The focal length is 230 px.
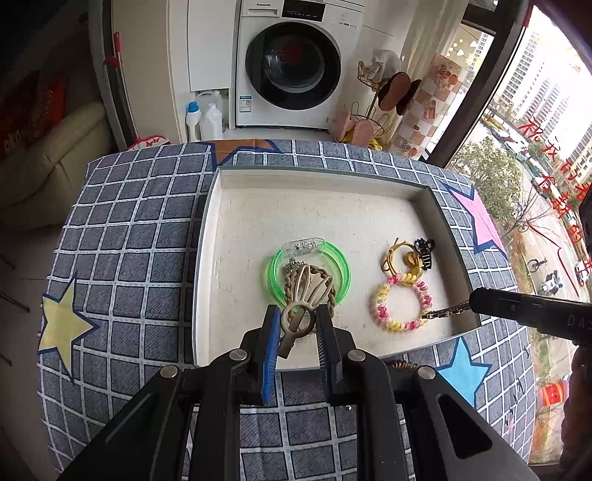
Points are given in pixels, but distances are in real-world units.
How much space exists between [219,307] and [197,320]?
37 mm

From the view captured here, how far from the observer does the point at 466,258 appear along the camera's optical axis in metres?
0.278

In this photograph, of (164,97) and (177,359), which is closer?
(177,359)

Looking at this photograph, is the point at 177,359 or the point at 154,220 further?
the point at 154,220

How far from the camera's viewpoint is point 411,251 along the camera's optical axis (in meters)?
0.261

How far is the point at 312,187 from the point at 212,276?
164 mm

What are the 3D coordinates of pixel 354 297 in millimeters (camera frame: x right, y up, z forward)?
(56, -44, 222)

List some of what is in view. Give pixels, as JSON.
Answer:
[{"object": "beige fan-shaped hair clip", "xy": [307, 296]}, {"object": "green translucent bangle", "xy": [342, 266]}]

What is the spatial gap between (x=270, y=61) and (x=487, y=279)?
122.7 centimetres

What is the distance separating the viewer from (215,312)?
0.195 meters

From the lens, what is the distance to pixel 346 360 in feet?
0.260

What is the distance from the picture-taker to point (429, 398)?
0.052 meters

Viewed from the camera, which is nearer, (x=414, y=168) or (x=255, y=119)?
(x=414, y=168)

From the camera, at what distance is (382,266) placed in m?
0.242

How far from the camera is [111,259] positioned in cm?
20.1

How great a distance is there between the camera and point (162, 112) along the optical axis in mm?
751

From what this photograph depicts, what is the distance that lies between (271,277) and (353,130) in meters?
1.223

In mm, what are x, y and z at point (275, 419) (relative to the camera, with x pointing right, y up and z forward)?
(-20, -143, 158)
